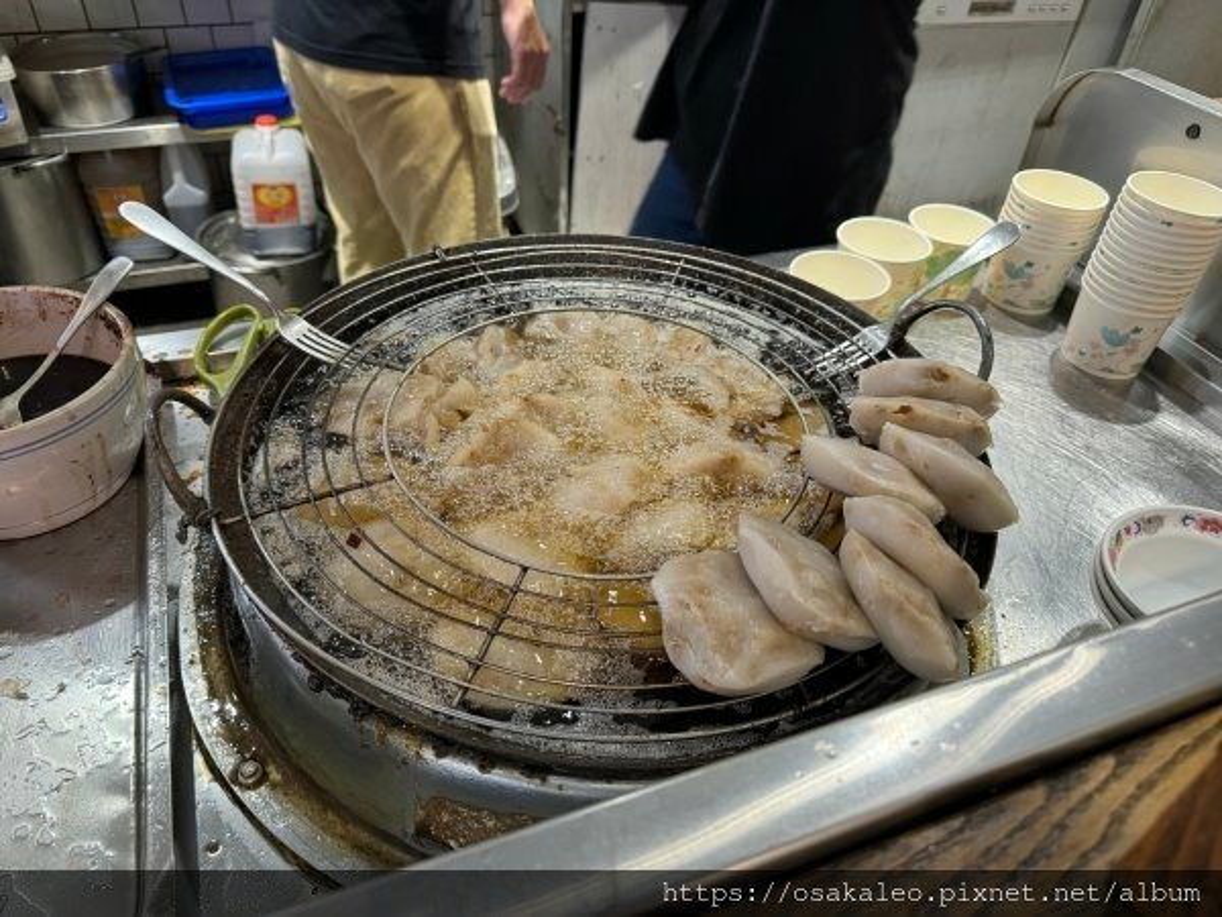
[request] I'd like to know the distance between the stainless steel pot at pixel [263, 267] and the point at [127, 734]. In meters, please.
[reply] About 1.27 m
[request] I want to know how far the point at [760, 567] is from the camera. In meters, please.
[reply] About 0.90 m
[request] Please tell me the depth of the white plastic bottle at pixel [273, 188] as seen from the camera. In meters, please.
[reply] About 2.00 m
[request] If I'm looking through this camera, how far away is the stainless steel pot at pixel [263, 267] in meters?
[reply] About 2.05 m
[request] Is it the point at [127, 734] or the point at [1131, 123] that's farther from the camera?
[reply] The point at [1131, 123]
[request] distance camera the point at [766, 212]
In meters, please.
[reply] About 1.54 m
[request] distance from the white plastic bottle at pixel [273, 188] to the point at [766, 212] in meters?
[reply] About 0.95 m
